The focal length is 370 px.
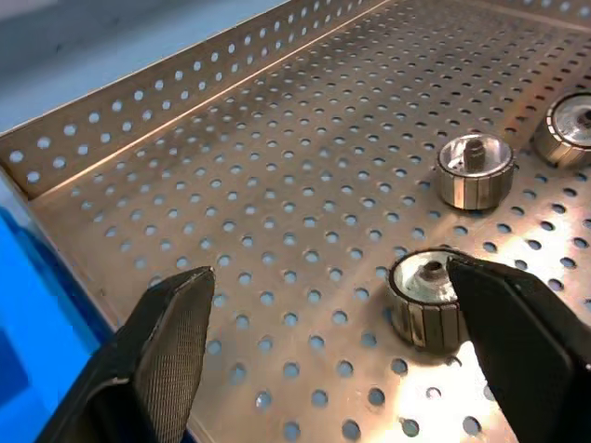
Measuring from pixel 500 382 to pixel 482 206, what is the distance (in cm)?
14.1

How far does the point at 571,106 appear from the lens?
0.214 m

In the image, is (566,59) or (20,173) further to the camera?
(566,59)

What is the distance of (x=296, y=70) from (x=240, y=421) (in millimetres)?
265

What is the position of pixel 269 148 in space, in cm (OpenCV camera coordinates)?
(-1.8, -5.0, 25.2)

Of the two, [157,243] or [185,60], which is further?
[185,60]

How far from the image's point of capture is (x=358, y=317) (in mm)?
171

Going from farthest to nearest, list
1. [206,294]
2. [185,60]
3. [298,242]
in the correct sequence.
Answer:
[185,60]
[298,242]
[206,294]

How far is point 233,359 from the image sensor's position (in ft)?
0.533

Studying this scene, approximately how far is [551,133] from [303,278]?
0.168 meters

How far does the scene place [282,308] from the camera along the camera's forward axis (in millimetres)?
177

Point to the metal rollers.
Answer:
(429, 296)

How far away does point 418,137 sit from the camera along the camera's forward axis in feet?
0.811

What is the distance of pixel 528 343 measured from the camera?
0.228 feet

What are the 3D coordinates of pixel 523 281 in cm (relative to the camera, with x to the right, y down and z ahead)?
(4.7, 1.3, 7.5)

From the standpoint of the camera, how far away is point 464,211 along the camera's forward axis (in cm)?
20.4

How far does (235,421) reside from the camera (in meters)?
0.146

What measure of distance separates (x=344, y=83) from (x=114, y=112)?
0.174m
